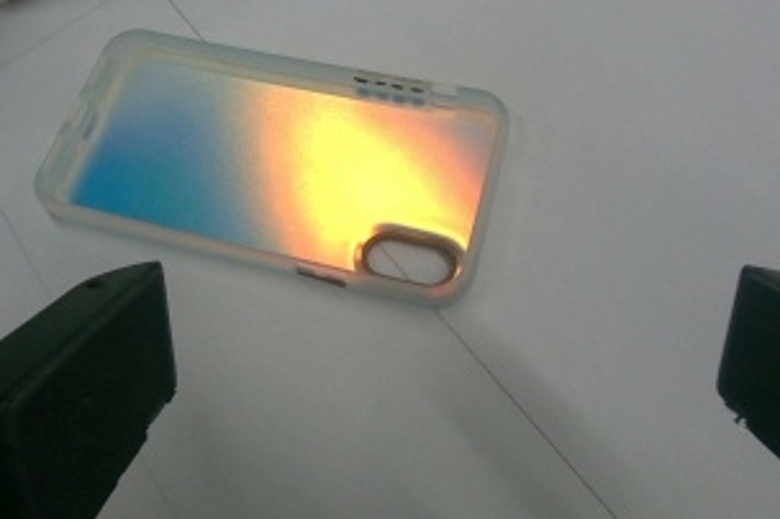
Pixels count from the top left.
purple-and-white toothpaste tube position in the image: Can't see any purple-and-white toothpaste tube
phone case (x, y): <275, 158>
